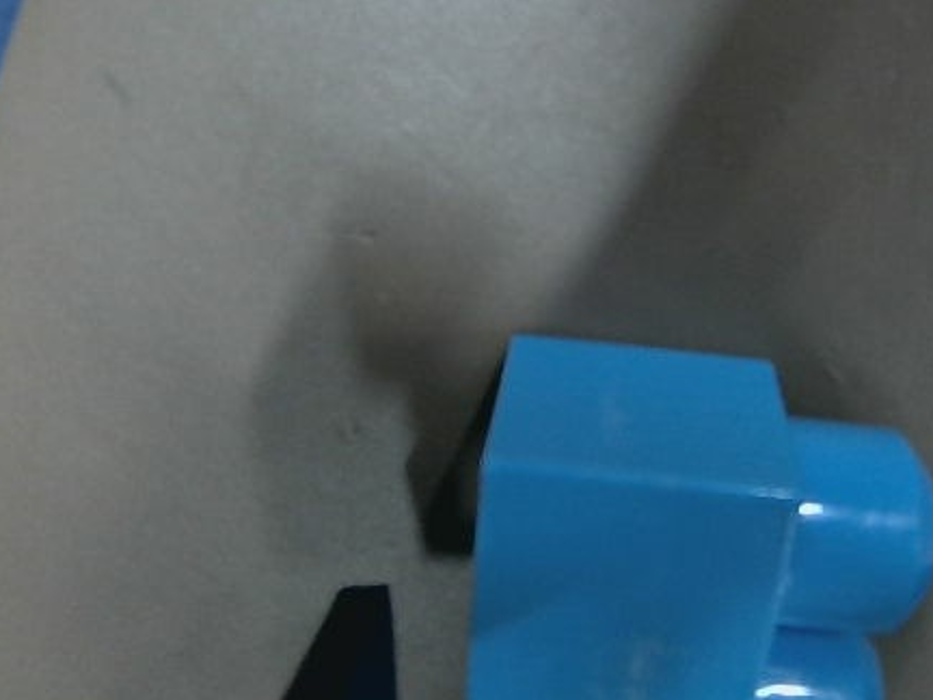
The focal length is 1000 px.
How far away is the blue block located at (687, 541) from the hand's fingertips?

0.047 m

